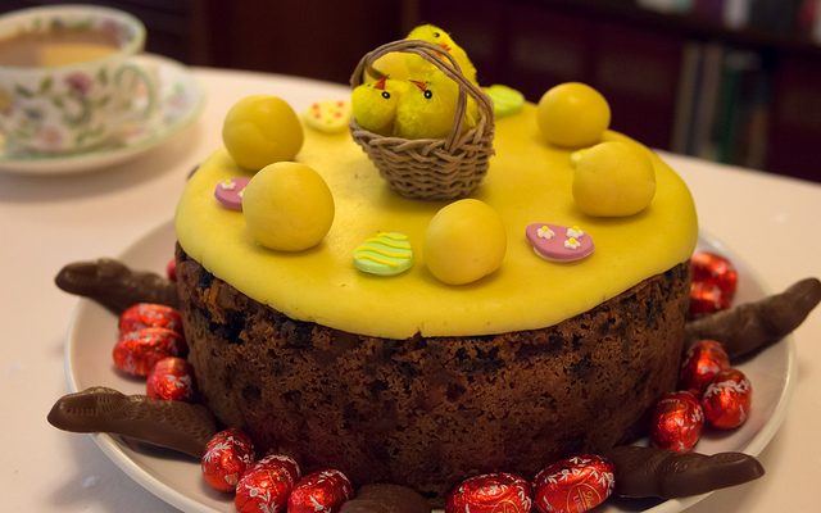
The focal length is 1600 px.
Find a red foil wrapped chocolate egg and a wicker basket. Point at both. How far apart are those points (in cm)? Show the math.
Red foil wrapped chocolate egg: at (146, 349), depth ≈ 65.6 cm
Wicker basket: at (430, 154), depth ≈ 61.5 cm
Difference in the image plane ≈ 13.9 cm
Depth difference = 65.6 − 61.5 = 4.1 cm
Total distance = √(difference in the image plane² + depth difference²) = √(13.9² + 4.1²) = 14.5 cm
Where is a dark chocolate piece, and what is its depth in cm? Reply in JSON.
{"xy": [136, 418], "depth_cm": 60.6}
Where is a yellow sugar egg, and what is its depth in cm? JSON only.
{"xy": [287, 207], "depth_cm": 59.4}
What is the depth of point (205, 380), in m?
0.638
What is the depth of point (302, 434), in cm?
60.9
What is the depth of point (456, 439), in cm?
59.5
